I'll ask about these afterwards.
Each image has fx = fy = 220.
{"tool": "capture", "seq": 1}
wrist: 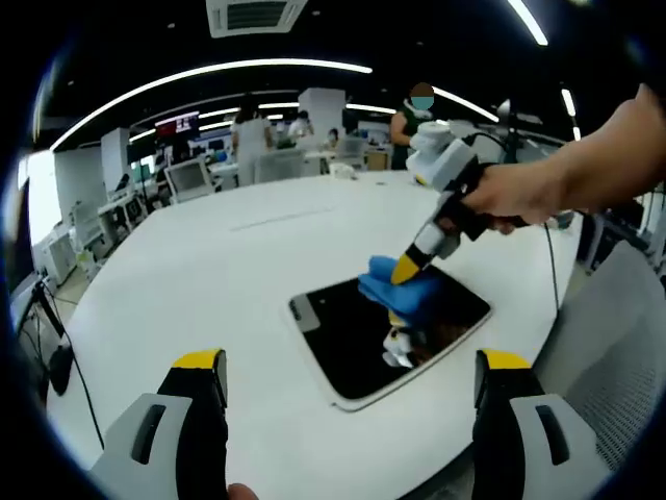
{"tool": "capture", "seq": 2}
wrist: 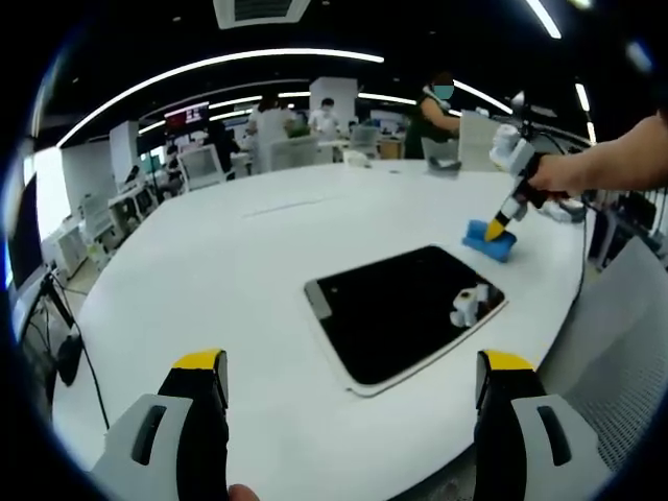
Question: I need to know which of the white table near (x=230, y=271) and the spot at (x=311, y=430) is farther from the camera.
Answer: white table near (x=230, y=271)

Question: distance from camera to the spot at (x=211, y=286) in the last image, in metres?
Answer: 0.28

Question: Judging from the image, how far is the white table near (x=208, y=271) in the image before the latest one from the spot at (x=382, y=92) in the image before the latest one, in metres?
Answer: 6.33

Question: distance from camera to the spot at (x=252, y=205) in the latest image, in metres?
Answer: 0.59

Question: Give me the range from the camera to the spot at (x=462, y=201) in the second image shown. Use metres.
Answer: 0.58

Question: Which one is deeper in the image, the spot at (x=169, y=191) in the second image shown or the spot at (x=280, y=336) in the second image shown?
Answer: spot at (x=169, y=191) in the second image shown

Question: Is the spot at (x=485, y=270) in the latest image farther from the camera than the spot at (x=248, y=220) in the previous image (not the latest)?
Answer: no

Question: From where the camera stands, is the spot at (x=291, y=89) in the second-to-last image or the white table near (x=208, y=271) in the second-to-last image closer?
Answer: white table near (x=208, y=271) in the second-to-last image

